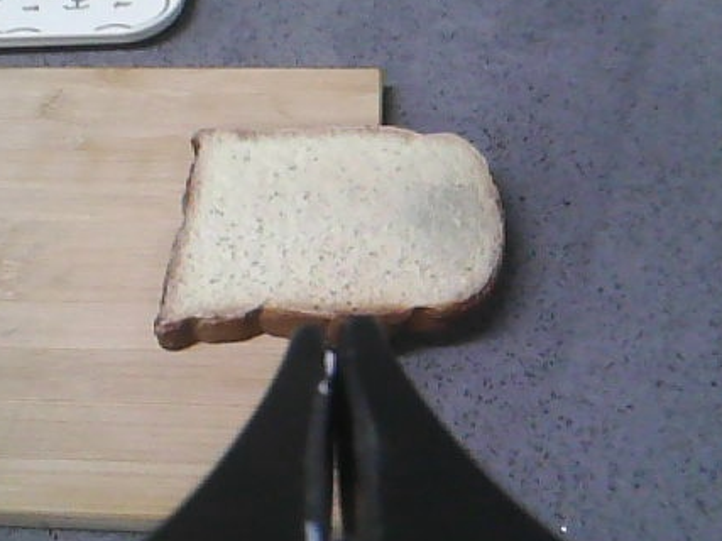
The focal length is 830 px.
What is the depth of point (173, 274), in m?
0.335
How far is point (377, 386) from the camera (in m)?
0.093
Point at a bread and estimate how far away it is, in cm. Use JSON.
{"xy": [327, 224], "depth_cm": 35.0}
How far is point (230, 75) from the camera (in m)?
0.442
